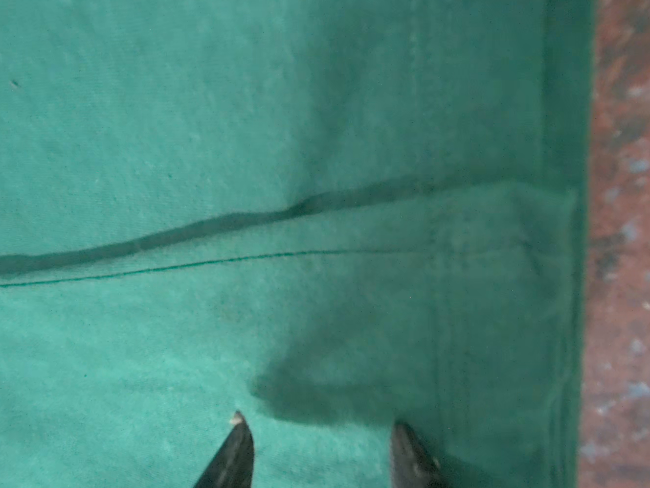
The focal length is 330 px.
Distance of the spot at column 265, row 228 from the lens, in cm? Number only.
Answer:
8.6
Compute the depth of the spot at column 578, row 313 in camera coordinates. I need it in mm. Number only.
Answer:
75
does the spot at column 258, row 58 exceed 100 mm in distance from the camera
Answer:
no
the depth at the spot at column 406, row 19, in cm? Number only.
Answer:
6.7
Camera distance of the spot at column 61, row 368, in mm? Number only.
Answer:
122
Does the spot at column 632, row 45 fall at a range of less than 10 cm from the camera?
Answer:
yes
